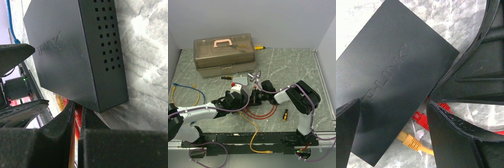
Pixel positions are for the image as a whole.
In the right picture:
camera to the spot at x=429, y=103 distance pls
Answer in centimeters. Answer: I'd estimate 14.0 cm.
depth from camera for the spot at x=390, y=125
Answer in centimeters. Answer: 15.8 cm.
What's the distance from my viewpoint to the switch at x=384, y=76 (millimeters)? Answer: It's about 156 mm away.
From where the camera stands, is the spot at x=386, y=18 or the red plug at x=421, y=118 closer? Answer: Going with the spot at x=386, y=18.
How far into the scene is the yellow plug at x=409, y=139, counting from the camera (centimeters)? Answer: 17.3 cm or so.
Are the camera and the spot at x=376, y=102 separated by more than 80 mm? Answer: Yes.
